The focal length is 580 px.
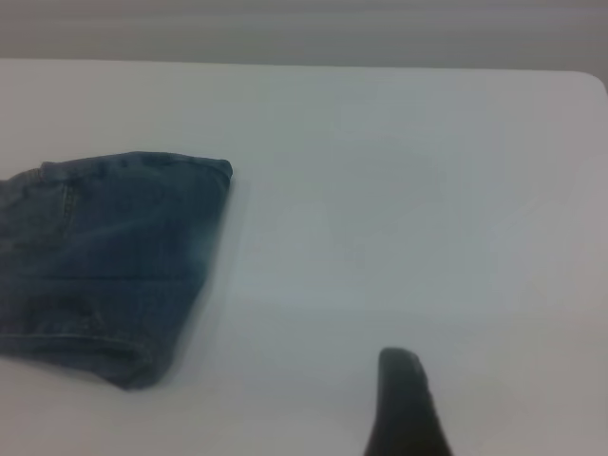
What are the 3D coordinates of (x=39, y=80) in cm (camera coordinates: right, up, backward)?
(-33.7, 19.9, -75.5)

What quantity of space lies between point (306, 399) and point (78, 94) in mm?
496

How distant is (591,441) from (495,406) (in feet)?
0.228

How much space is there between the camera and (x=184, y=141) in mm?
666

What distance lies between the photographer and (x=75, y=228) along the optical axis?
527 mm

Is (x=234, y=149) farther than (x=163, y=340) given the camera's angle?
Yes

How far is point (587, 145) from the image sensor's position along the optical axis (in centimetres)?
62.1

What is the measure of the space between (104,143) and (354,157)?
288 millimetres

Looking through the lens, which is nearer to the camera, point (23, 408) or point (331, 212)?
point (23, 408)

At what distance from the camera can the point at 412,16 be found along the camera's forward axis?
2.498 ft

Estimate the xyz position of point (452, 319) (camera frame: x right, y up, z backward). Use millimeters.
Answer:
(131, -74, -497)

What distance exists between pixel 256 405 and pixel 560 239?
318 millimetres

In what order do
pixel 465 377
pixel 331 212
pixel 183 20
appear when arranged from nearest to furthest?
pixel 465 377 < pixel 331 212 < pixel 183 20

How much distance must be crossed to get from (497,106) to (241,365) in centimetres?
42.0

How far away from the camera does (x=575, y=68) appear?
2.562 ft

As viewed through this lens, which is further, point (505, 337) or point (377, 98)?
point (377, 98)

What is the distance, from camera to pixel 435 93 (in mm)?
692

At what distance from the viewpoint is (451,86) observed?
27.50 inches

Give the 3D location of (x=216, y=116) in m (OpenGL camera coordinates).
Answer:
(-0.100, 0.140, -0.691)

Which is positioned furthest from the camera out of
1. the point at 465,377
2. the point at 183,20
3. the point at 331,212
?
the point at 183,20

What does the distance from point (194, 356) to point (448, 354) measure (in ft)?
0.697

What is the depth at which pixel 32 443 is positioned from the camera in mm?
451

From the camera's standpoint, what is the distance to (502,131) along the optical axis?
642mm
